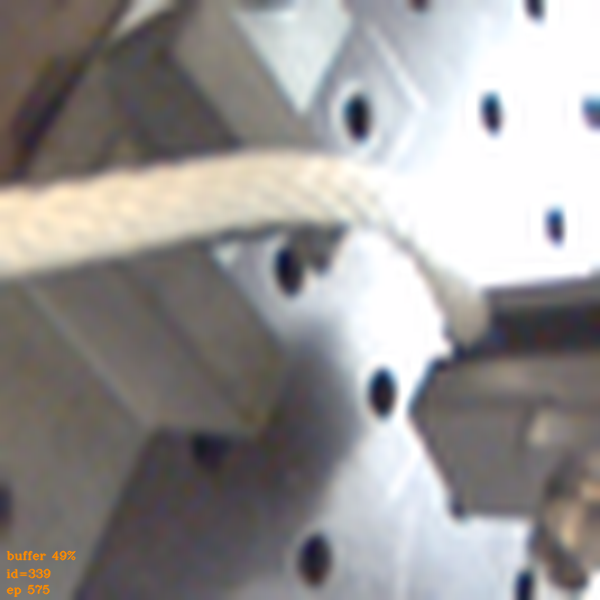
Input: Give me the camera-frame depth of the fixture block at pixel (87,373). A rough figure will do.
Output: 12 centimetres
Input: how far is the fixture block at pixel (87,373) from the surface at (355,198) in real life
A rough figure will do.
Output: 4 centimetres
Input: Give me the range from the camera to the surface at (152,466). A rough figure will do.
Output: 13 centimetres
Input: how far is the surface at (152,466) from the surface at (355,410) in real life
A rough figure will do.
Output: 4 centimetres
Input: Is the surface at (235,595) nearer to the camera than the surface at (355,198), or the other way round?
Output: The surface at (355,198)
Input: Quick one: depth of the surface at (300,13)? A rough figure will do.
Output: 15 centimetres
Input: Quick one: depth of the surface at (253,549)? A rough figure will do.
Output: 14 centimetres
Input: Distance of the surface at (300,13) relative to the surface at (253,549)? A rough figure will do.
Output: 6 centimetres
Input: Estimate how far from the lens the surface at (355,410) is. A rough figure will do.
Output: 16 centimetres
